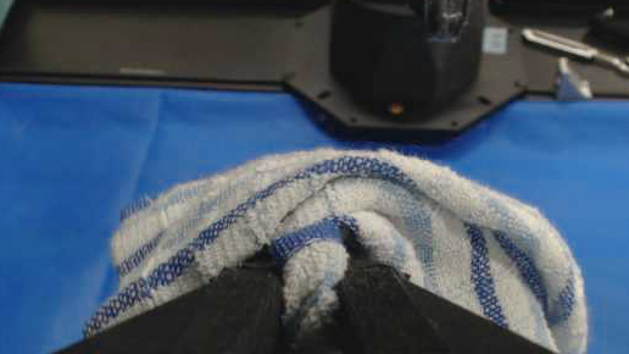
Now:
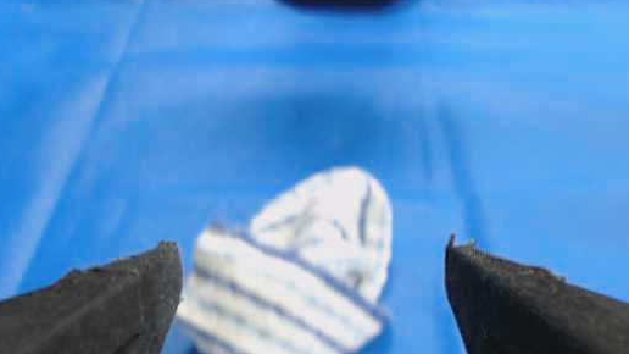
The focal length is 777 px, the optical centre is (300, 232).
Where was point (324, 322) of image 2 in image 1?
out of view
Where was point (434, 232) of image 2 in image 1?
out of view
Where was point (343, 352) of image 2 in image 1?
out of view
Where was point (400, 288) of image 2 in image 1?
out of view
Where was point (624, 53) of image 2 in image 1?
out of view
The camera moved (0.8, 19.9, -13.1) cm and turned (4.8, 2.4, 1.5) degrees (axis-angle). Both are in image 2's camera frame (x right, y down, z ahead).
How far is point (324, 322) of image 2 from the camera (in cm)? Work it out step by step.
Match in image 1: out of view, so can't triangulate
Depth ≈ 40.3 cm
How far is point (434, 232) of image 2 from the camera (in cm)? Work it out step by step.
Match in image 1: out of view, so can't triangulate
Depth ≈ 50.5 cm
